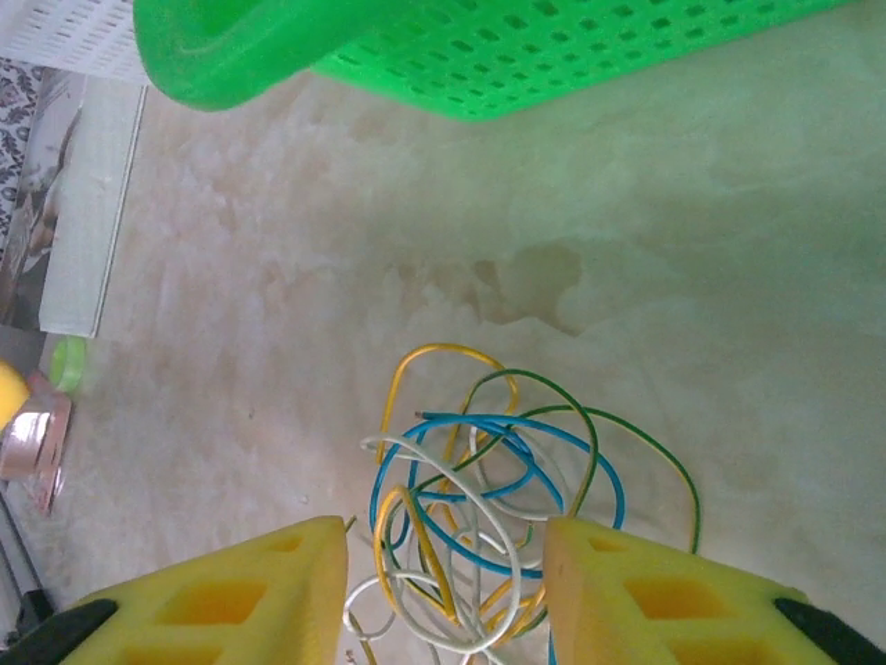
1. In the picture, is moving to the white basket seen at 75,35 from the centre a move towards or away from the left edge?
towards
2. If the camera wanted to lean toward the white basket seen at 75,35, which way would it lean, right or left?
left
